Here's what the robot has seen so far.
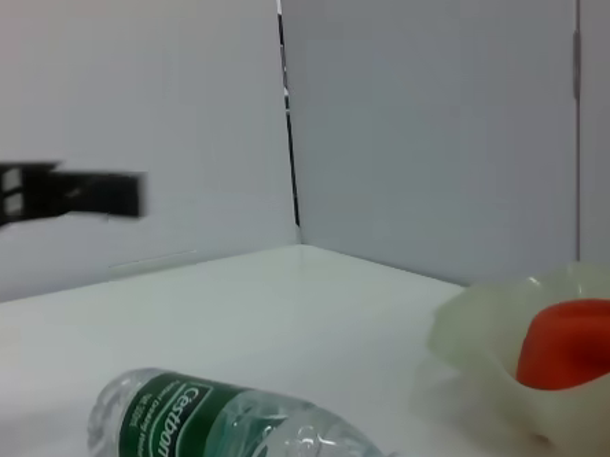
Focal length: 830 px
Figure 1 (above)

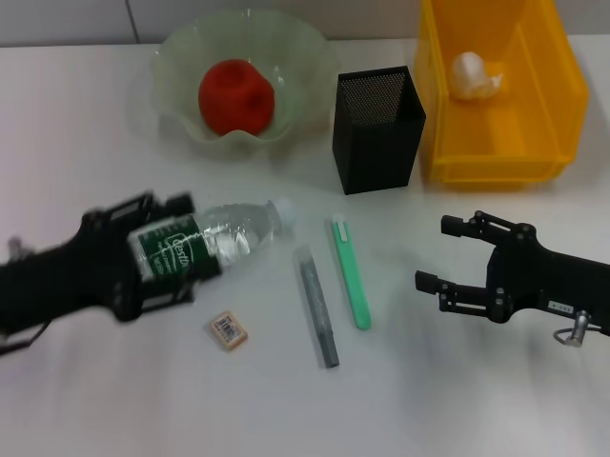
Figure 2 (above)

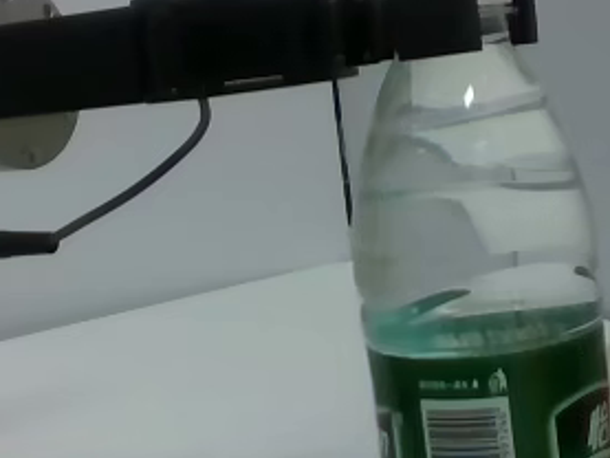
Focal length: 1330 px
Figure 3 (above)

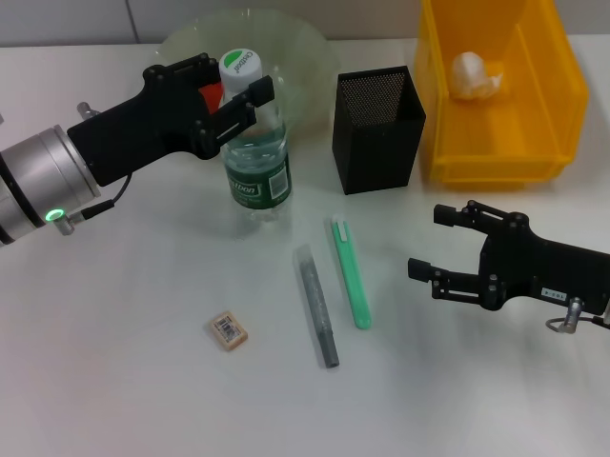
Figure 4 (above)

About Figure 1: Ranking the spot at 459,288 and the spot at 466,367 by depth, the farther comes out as the spot at 459,288.
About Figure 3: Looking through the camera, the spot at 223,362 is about 29.8 inches away.
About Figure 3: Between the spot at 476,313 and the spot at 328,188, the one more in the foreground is the spot at 476,313.
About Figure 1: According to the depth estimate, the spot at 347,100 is 33.7 inches from the camera.
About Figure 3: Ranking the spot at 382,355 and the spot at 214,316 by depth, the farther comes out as the spot at 214,316.
